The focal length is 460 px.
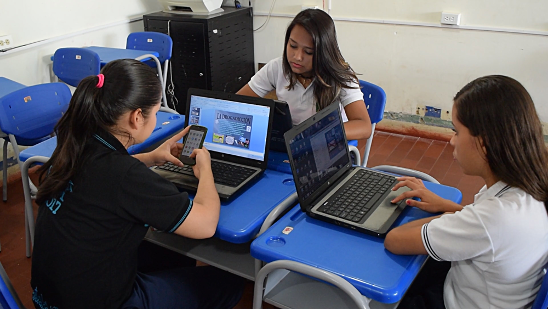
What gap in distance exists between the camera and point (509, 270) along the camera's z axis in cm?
101

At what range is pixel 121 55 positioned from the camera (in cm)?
329

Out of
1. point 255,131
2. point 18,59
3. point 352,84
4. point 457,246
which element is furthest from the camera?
point 18,59

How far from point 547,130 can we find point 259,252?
290cm

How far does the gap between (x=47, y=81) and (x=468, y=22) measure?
118 inches

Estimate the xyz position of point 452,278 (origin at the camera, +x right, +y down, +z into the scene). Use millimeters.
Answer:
(449, 311, 1162)

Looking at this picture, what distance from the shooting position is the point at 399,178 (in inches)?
55.6

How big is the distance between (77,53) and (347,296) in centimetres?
254

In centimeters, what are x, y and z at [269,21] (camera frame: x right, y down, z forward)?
(-4, -115, 402)

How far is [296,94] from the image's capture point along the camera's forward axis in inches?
77.6

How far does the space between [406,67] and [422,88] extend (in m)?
0.20

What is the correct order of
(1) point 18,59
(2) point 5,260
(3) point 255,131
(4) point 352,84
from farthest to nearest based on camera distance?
(1) point 18,59
(2) point 5,260
(4) point 352,84
(3) point 255,131

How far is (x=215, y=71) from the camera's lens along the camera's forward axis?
3.81 meters

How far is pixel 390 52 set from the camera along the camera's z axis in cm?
354

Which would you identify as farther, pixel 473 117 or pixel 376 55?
pixel 376 55

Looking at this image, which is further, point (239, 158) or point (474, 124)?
point (239, 158)

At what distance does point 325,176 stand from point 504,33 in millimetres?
2353

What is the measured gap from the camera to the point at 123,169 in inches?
44.4

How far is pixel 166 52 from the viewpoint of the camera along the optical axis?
3516 mm

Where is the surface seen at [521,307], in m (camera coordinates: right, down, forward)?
(0.57, 0.35, 1.06)

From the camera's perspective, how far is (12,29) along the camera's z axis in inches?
119

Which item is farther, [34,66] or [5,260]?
[34,66]

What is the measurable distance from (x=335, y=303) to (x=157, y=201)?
564mm
